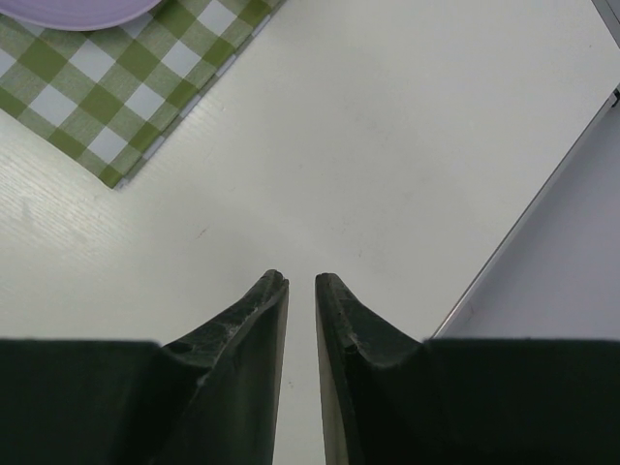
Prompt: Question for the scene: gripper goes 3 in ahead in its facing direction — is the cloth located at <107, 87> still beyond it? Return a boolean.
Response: True

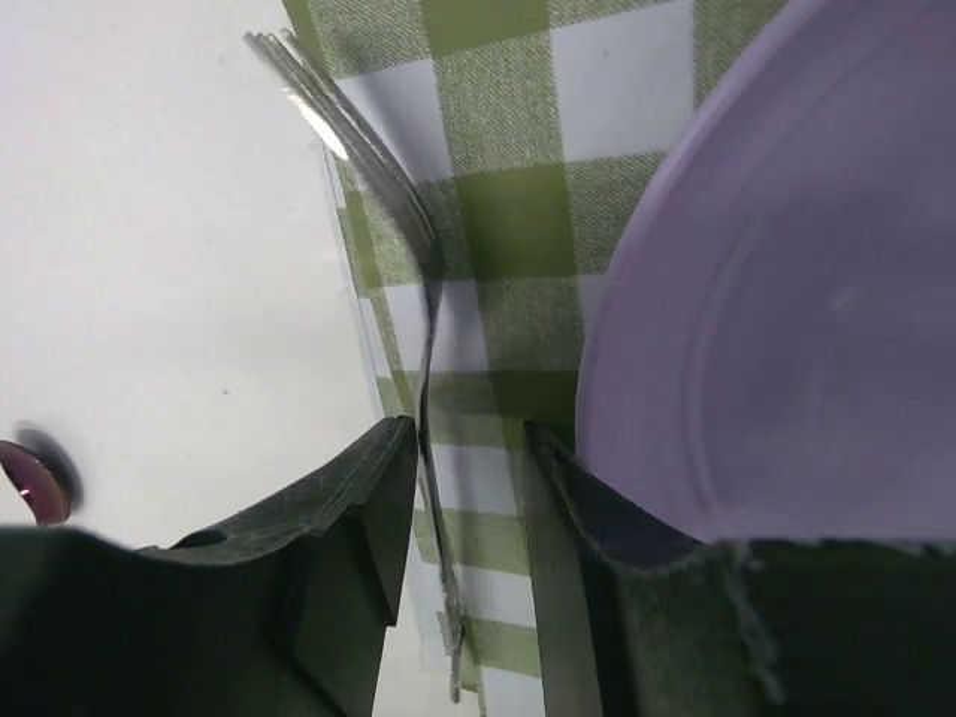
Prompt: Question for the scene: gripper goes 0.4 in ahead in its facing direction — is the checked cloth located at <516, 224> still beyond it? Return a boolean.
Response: True

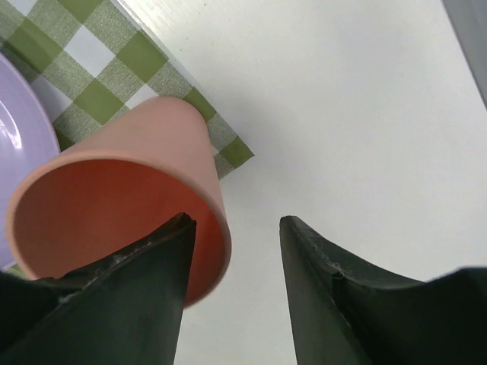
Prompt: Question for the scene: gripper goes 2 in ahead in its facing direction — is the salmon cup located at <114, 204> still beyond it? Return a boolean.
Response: False

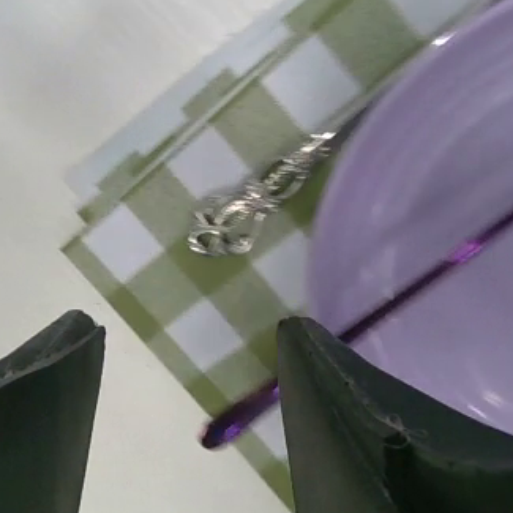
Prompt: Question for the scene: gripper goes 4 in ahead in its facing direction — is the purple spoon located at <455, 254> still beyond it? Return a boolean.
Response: False

